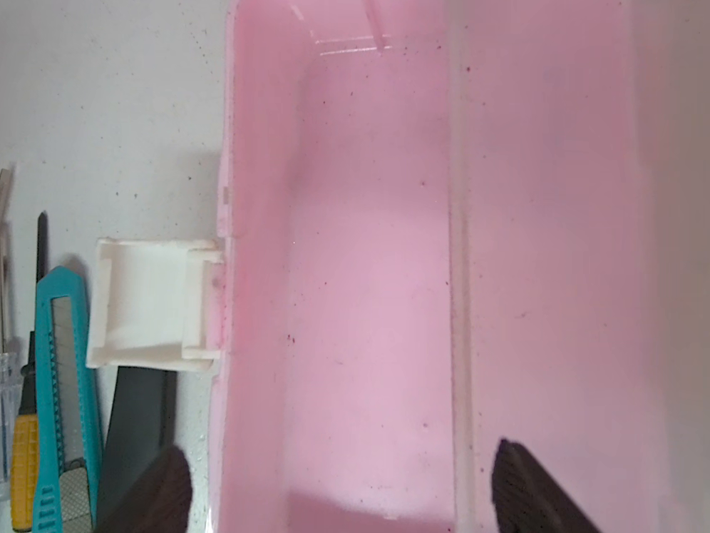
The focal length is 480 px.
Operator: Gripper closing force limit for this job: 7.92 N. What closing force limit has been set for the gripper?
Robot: 7.92 N
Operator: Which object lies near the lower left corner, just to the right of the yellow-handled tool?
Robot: It is a teal utility knife.
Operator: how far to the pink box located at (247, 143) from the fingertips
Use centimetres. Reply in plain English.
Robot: 14 cm from the fingertips.
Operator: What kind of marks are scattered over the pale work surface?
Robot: Small dark specks
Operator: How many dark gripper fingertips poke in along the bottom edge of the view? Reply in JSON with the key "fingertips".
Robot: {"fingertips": 2}
